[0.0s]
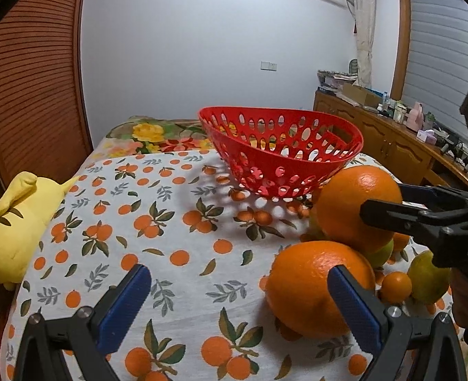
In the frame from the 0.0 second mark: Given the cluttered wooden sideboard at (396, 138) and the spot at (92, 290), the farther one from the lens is the cluttered wooden sideboard at (396, 138).
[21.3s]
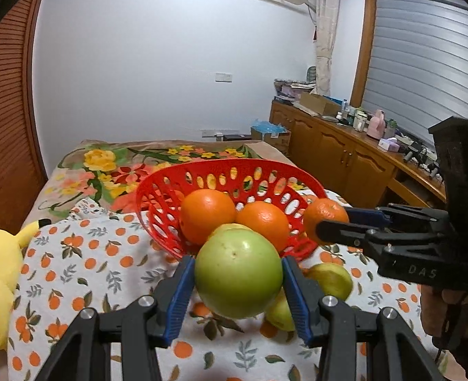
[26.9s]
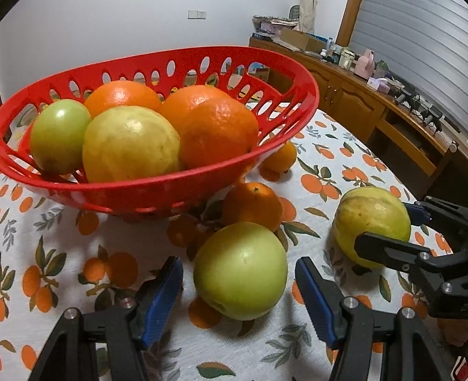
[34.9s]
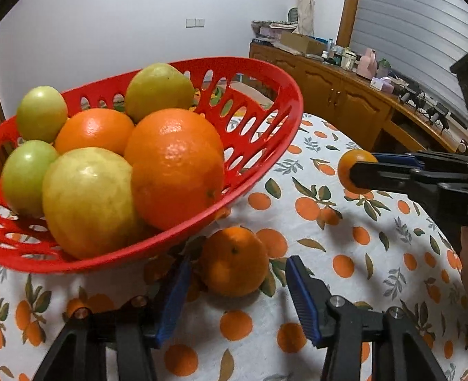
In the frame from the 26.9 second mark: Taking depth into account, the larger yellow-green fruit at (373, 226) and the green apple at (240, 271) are 9.3 cm apart.
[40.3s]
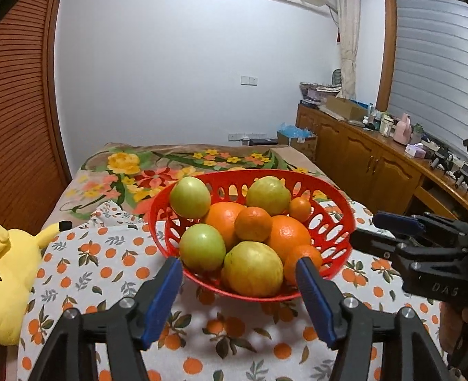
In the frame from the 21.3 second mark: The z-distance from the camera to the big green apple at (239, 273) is 9.1 cm.
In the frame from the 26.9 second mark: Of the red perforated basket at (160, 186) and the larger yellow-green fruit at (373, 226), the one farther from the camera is the larger yellow-green fruit.
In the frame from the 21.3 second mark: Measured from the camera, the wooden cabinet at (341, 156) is 143.2 cm away.
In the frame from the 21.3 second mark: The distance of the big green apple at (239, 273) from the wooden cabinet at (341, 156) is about 159.4 cm.
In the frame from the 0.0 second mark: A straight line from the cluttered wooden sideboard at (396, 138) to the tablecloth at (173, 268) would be 158.3 cm long.
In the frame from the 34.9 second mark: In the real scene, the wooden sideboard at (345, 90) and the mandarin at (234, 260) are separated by 138.6 cm, point to point.
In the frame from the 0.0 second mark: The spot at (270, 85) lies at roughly 200.9 cm from the camera.
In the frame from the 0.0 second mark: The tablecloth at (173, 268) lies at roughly 19.4 cm from the camera.
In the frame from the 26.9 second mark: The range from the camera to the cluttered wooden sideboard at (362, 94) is 101.1 cm.
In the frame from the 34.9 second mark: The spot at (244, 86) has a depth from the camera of 126.8 cm.
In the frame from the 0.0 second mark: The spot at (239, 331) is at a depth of 14.5 cm.
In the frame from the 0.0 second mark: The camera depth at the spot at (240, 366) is 11.9 cm.
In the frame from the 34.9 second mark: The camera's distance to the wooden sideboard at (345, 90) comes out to 109.6 cm.
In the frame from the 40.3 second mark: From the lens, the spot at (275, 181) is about 29.5 cm away.
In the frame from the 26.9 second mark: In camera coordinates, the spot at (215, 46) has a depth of 20.4 cm.
